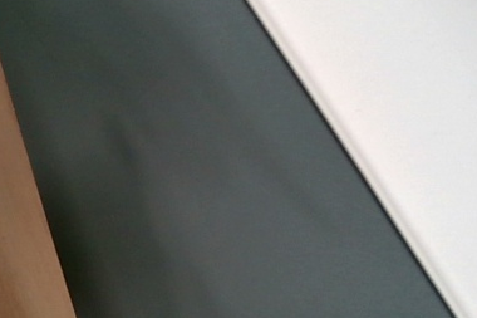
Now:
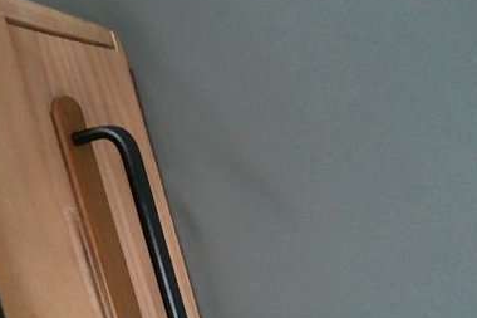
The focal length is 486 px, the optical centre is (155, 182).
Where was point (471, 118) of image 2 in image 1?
[252, 148]
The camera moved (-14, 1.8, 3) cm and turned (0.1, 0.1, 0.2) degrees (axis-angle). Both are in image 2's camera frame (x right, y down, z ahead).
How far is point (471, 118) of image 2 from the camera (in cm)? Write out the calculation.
Match in image 1: (252, 148)
Lens distortion: small
Corrected for the turn = (252, 148) rotated by (-0.1, -0.1, -0.2) degrees = (251, 149)
Parallax in x = 251 - 471 = -220 px
Pixels from centre = 251 - 155 = 96 px
Depth = (focal length * move right - pixels from centre * move ahead) / parallax = (486 * (-14) - 96 * 3) / (-220) = (-6804 - 288) / (-220) = -7092 / (-220) = 32.2 cm
